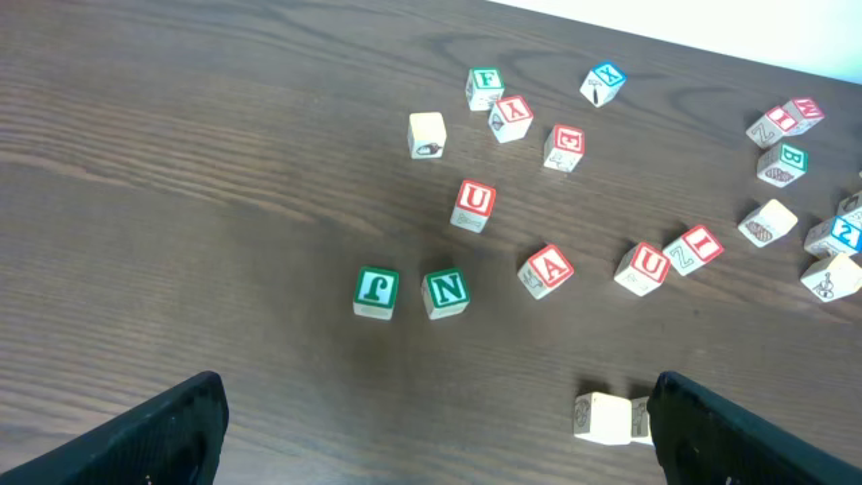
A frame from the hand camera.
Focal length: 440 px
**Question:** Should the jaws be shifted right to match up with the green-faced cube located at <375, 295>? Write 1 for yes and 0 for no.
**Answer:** 0

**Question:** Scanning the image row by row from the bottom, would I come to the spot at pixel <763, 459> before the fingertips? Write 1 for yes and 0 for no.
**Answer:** 1

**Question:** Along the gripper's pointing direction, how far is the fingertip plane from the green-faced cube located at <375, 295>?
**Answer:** around 0.206 meters

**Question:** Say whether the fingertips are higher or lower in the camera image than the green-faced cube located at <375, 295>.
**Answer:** lower

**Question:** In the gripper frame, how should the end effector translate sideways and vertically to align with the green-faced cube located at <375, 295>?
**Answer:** left: 0.044 meters and down: 0.107 meters

